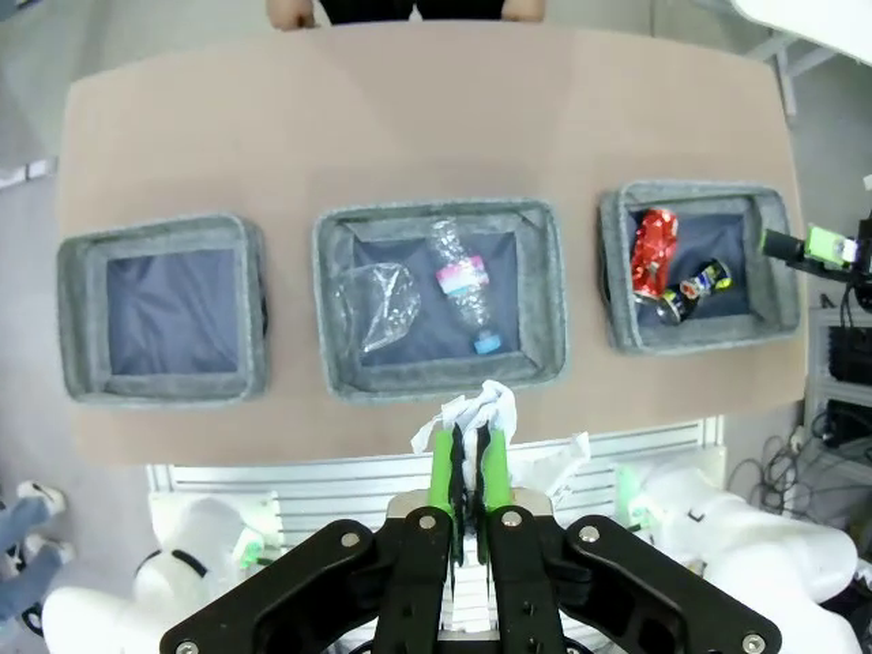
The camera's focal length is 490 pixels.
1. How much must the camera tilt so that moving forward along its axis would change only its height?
5 deg.
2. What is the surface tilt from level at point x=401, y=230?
26 deg.
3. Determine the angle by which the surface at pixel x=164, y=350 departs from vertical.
90 deg.
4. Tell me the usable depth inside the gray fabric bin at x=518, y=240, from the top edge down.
7.5 cm.
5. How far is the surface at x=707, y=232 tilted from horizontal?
2 deg.
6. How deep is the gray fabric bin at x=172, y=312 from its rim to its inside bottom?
7.9 cm.
